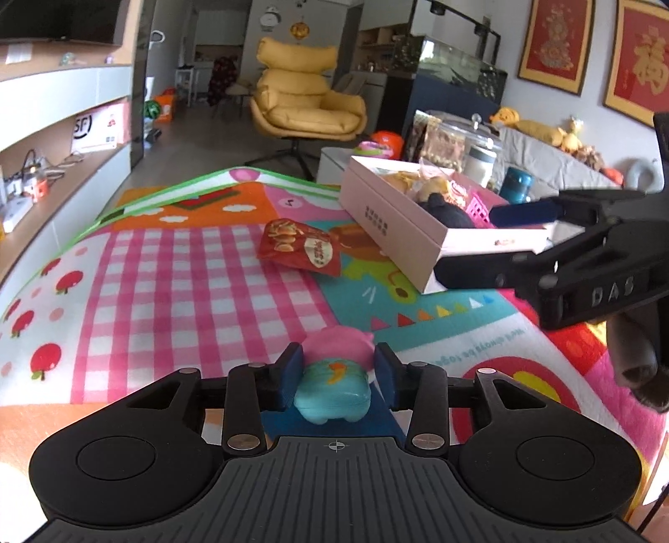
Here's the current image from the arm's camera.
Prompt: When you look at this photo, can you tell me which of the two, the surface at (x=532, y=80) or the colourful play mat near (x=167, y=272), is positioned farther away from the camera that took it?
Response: surface at (x=532, y=80)

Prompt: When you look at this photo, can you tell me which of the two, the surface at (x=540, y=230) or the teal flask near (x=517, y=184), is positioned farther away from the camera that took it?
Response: teal flask near (x=517, y=184)

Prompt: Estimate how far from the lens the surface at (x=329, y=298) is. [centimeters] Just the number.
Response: 25.5

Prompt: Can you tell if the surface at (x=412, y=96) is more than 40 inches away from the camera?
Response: Yes.

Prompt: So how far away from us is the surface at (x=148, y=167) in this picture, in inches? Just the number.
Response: 73.7

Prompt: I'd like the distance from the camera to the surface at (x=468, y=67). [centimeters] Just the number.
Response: 211.0

